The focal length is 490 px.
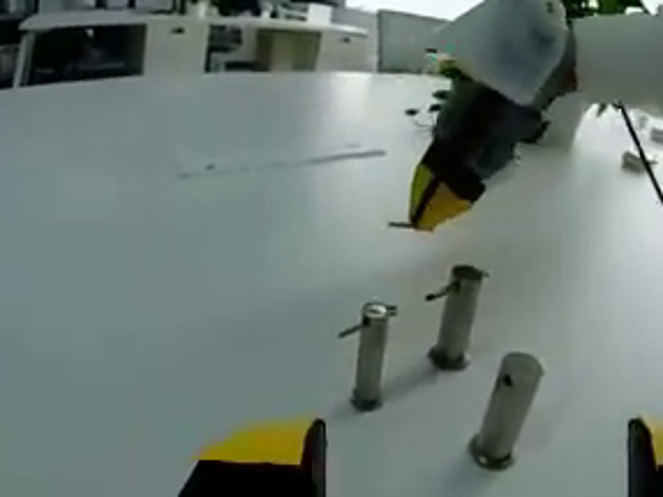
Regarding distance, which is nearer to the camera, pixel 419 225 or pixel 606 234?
pixel 419 225

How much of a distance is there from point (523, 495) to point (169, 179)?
1.486 ft

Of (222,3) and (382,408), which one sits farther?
(222,3)

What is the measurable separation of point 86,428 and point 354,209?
1.122 ft

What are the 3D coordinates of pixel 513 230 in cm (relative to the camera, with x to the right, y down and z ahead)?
(19.2, -1.9, 49.0)

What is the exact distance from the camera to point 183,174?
0.529 m

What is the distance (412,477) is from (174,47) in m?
2.947

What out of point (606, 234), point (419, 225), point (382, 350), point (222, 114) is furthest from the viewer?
point (222, 114)

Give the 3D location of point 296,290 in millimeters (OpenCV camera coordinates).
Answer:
(-26, 30, 360)

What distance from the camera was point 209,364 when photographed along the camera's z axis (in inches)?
11.12

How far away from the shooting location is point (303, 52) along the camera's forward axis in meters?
3.417

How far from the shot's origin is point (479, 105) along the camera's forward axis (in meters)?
0.319

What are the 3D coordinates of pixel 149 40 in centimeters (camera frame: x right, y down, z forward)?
(-115.1, -116.3, 257.4)

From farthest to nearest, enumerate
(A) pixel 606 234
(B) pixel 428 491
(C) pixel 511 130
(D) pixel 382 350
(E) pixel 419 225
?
(A) pixel 606 234 → (E) pixel 419 225 → (C) pixel 511 130 → (D) pixel 382 350 → (B) pixel 428 491

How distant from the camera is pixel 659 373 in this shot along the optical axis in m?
0.287

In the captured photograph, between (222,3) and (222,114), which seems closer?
(222,114)

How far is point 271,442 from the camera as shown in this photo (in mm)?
101

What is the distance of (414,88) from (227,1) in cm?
281.5

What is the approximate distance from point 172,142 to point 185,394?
44.6 centimetres

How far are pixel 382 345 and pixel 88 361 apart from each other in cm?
17.9

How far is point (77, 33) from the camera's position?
3.384 metres

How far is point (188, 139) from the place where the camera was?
2.080 feet

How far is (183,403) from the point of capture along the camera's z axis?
0.827 feet
